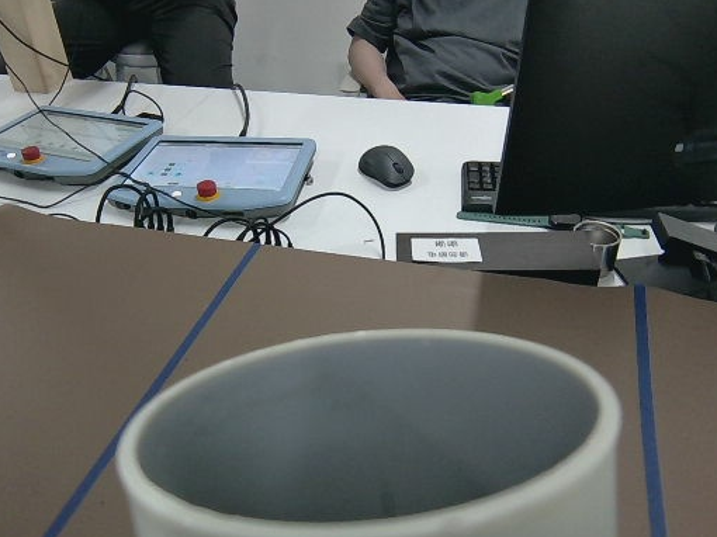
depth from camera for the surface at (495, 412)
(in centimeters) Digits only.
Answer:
15.0
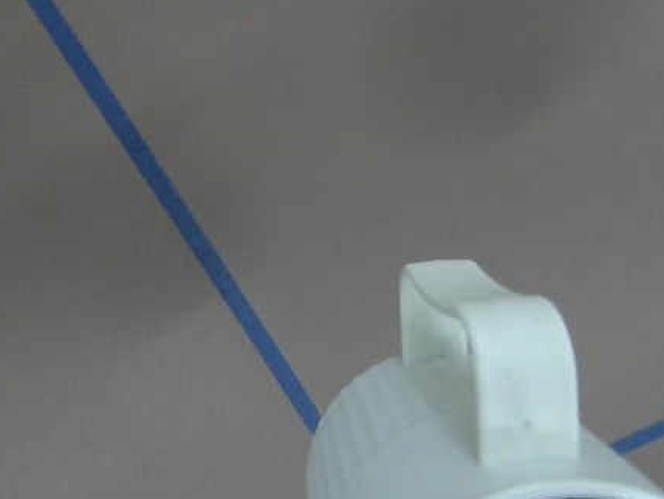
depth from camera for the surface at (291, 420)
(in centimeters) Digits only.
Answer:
37.6
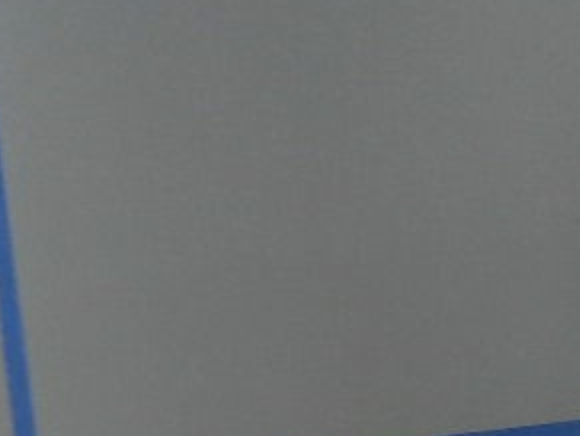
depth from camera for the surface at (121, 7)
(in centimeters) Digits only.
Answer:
41.1
